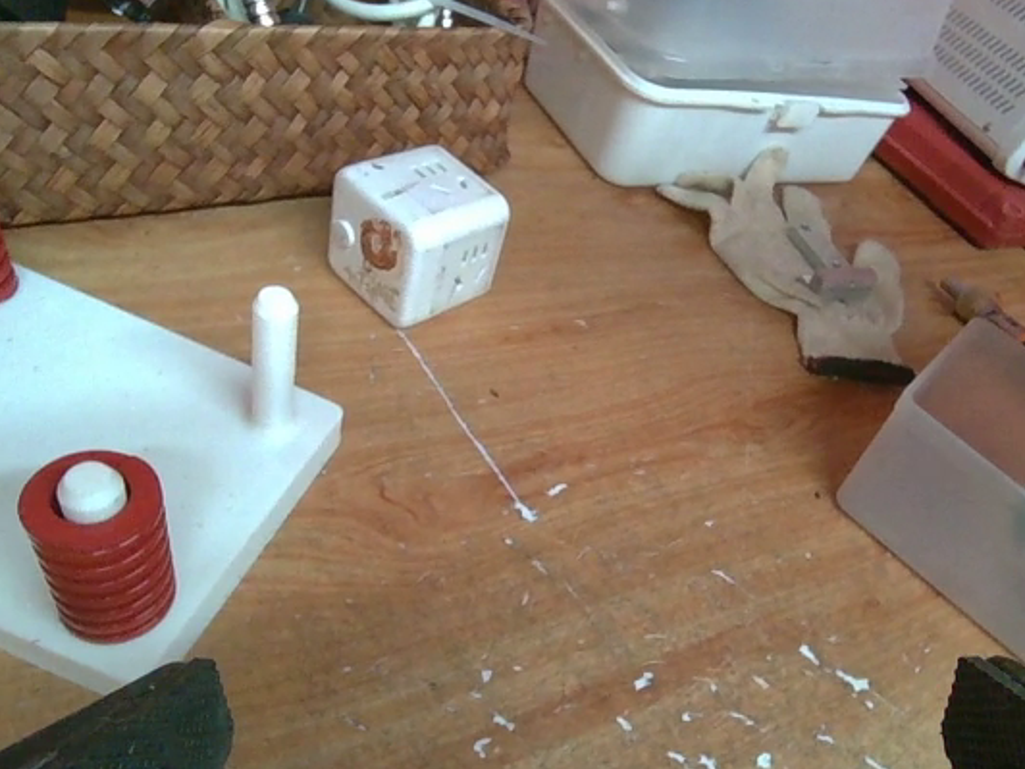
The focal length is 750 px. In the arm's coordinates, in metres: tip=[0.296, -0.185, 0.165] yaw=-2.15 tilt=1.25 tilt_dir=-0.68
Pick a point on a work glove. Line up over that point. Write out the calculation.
Work glove: pixel (765, 249)
Going straight down, the gripper lands: below the image
Gap right in the image ≈ 0.159 m
Gap up in the image ≈ 0.380 m
Image right, in the arm's axes = (cos(yaw), sin(yaw)) = (cos(-2.15), sin(-2.15)) = (-0.547, -0.837)
Image up, in the arm's axes = (-sin(yaw), cos(yaw)) = (0.837, -0.547)
Move = gap right × image right + gap up × image up = 0.159 × (-0.547, -0.837) + 0.380 × (0.837, -0.547) = (0.231, -0.341) m
Target = tip + move = (0.296, -0.185) + (0.231, -0.341) = (0.527, -0.526) m
Length of the move = √(0.231² + (-0.341)²) = 0.412 m
Already lined up (within 0.02 m)? 0.412 ≥ 0.02, so no
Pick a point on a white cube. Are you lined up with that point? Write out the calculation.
White cube: pixel (419, 236)
Going straight down, the gripper lands: below the image
Gap right in the image ≈ -0.045 m
Gap up in the image ≈ 0.228 m
Image right, in the arm's axes = (cos(yaw), sin(yaw)) = (cos(-2.15), sin(-2.15)) = (-0.547, -0.837)
Image up, in the arm's axes = (-sin(yaw), cos(yaw)) = (0.837, -0.547)
Move = gap right × image right + gap up × image up = -0.045 × (-0.547, -0.837) + 0.228 × (0.837, -0.547) = (0.215, -0.087) m
Target = tip + move = (0.296, -0.185) + (0.215, -0.087) = (0.511, -0.272) m
Length of the move = √(0.215² + (-0.087)²) = 0.232 m
Lined up (within 0.02 m)? 0.232 ≥ 0.02, so no
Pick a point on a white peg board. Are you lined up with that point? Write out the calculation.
White peg board: pixel (66, 403)
Going straight down, the gripper lands: below the image
Gap right in the image ≈ -0.145 m
Gap up in the image ≈ 0.139 m
Image right, in the arm's axes = (cos(yaw), sin(yaw)) = (cos(-2.15), sin(-2.15)) = (-0.547, -0.837)
Image up, in the arm's axes = (-sin(yaw), cos(yaw)) = (0.837, -0.547)
Move = gap right × image right + gap up × image up = -0.145 × (-0.547, -0.837) + 0.139 × (0.837, -0.547) = (0.196, 0.045) m
Target = tip + move = (0.296, -0.185) + (0.196, 0.045) = (0.492, -0.140) m
Length of the move = √(0.196² + 0.045²) = 0.201 m
Lined up (within 0.02 m)? 0.201 ≥ 0.02, so no
